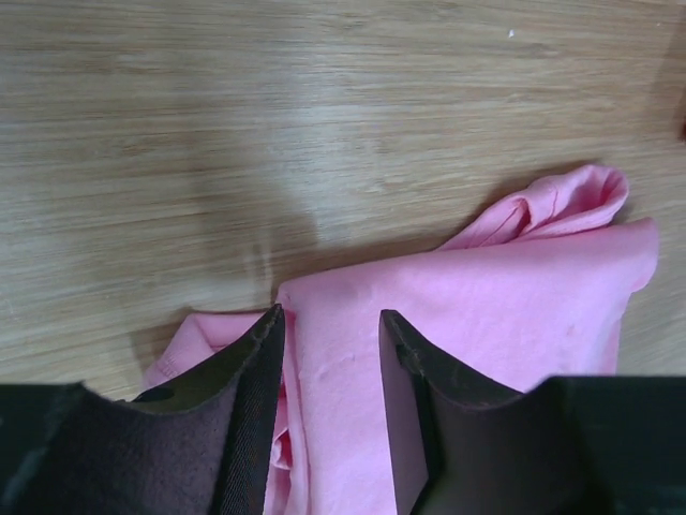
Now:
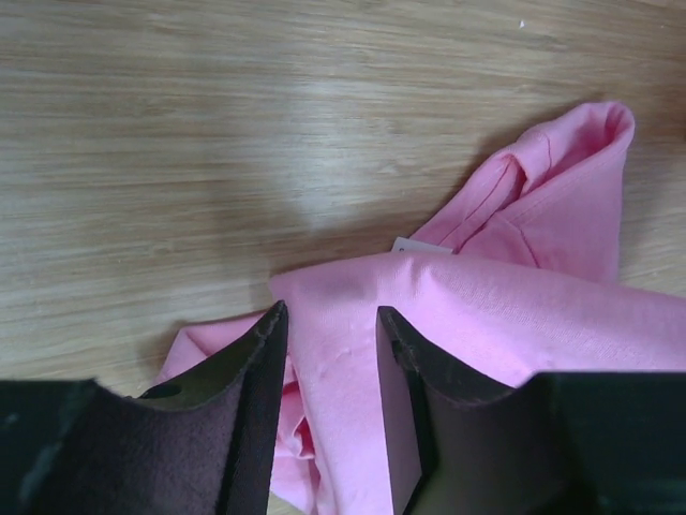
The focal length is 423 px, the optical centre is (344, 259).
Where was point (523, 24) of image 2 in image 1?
[512, 33]
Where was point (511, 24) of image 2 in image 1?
[500, 34]
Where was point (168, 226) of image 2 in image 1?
[154, 261]
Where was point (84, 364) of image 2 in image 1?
hidden
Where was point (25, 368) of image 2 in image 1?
hidden
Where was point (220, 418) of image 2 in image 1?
on the gripper
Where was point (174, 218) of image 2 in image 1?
[159, 252]
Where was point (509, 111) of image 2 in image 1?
[499, 121]
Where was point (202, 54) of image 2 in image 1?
[177, 91]
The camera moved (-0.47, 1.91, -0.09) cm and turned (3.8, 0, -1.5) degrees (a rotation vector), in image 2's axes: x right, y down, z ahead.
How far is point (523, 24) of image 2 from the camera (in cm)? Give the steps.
In image 1: (512, 33)
Lens distortion: small
Without the rotation = (512, 33) rotated by (-3.8, 0, 1.5) degrees = (512, 72)
Disparity in y = 72 − 24 = 48 px
Pixels from centre = 72 − 259 = -187 px
Depth = (focal length × move down − pixels from centre × move ahead) ÷ disparity = (423 × 1.91 − (-187) × (-0.09)) ÷ 48 = (807.93 − 16.83) ÷ 48 = 791.1 ÷ 48 = 16.5 cm
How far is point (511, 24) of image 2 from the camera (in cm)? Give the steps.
In image 1: (500, 34)
Lens distortion: small
Without the rotation = (500, 34) rotated by (-3.8, 0, 1.5) degrees = (500, 73)
Disparity in y = 73 − 24 = 49 px
Pixels from centre = 73 − 259 = -186 px
Depth = (focal length × move down − pixels from centre × move ahead) ÷ disparity = (423 × 1.91 − (-186) × (-0.09)) ÷ 49 = (807.93 − 16.74) ÷ 49 = 791.19 ÷ 49 = 16.1 cm
